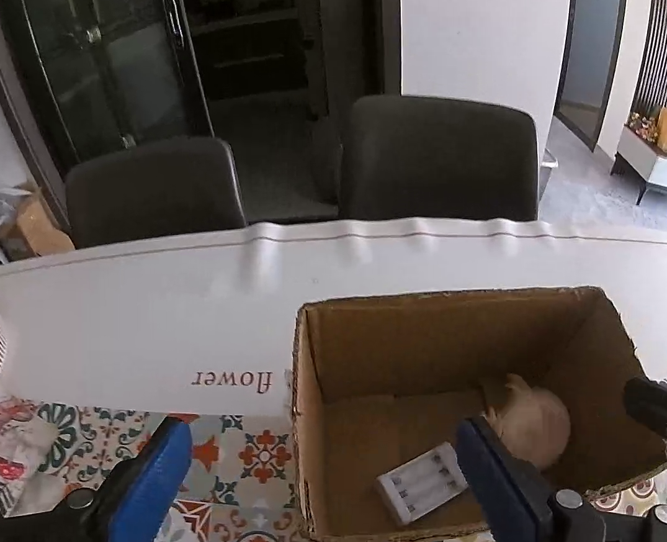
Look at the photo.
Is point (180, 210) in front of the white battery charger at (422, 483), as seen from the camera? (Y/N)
N
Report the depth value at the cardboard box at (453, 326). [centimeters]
About 27.0 cm
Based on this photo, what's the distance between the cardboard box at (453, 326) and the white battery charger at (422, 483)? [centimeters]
About 13.4 cm
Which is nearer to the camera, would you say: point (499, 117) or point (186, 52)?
Point (499, 117)
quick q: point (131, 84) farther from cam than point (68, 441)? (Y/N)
Y
